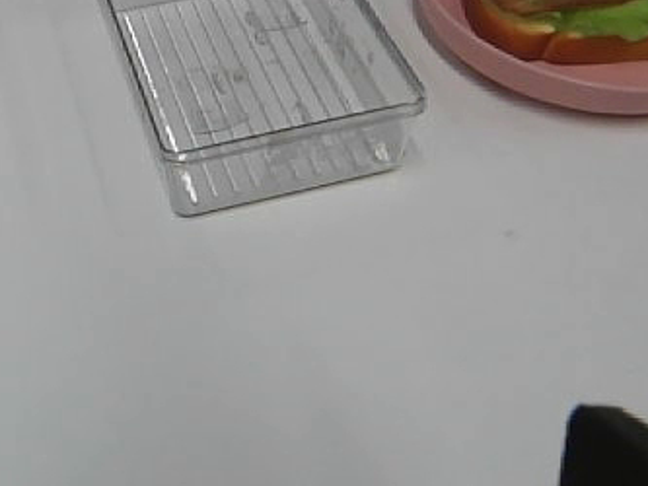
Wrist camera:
> what's the real distance the spot at [193, 442] to the spot at [47, 34]
A) 11.2 in
B) 7.5 in
A) 11.2 in
> Estimate the camera's range to the spot at [438, 430].
A) 32.6 in
B) 66.5 in
C) 16.0 in
C) 16.0 in
> Where along the depth axis is the spot at [47, 34], counting from the camera?
A) 36.0 in
B) 21.8 in
C) 13.2 in
B) 21.8 in
